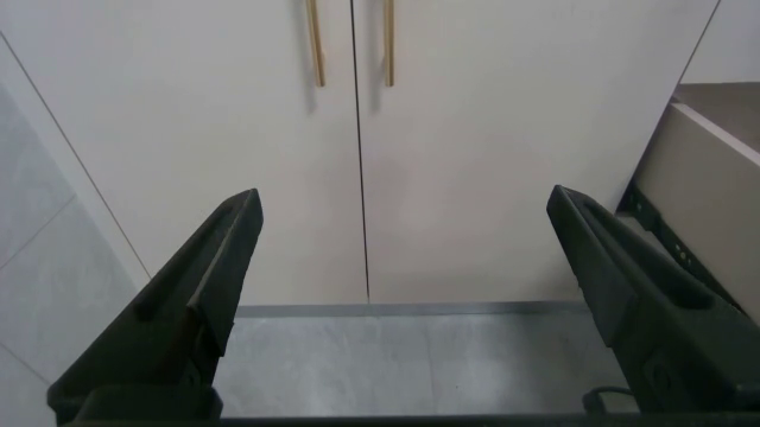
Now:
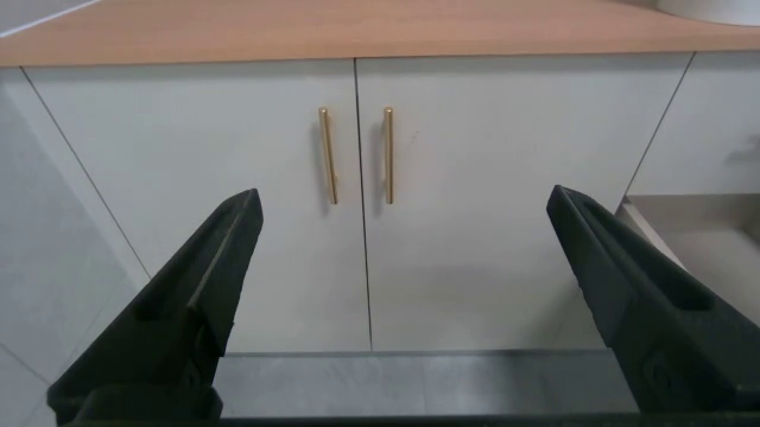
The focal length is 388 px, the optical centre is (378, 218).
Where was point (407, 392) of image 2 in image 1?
[410, 353]
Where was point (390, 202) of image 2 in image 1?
[389, 85]
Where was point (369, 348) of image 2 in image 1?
[367, 301]
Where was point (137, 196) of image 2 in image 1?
[79, 82]
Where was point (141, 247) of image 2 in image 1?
[92, 158]
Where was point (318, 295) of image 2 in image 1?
[306, 228]
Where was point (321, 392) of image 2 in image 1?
[311, 354]
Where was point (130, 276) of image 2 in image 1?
[81, 201]
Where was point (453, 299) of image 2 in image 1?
[463, 233]
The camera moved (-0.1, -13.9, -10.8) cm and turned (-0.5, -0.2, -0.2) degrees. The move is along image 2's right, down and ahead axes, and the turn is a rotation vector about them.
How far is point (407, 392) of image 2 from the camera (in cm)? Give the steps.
Match in image 1: (410, 353)
Lens distortion: small
Without the rotation = (410, 353) rotated by (0.5, 0.2, 0.2) degrees = (411, 349)
Shift in y = 349 - 392 = -43 px
Pixels from centre = 349 - 218 = 131 px
Depth = (focal length · move down - pixels from centre · move ahead) / shift = (388 · (-13.9) - 131 · (-10.8)) / (-43) = (-5393.2 - (-1414.8)) / (-43) = -3978.4 / (-43) = 92.5 cm
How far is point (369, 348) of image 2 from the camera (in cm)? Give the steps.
Match in image 1: (367, 301)
Lens distortion: small
Without the rotation = (367, 301) rotated by (0.5, 0.2, 0.2) degrees = (368, 297)
Shift in y = 297 - 348 = -51 px
Pixels from centre = 297 - 218 = 79 px
Depth = (focal length · move down - pixels from centre · move ahead) / shift = (388 · (-13.9) - 79 · (-10.8)) / (-51) = (-5393.2 - (-853.2)) / (-51) = -4540 / (-51) = 89.0 cm
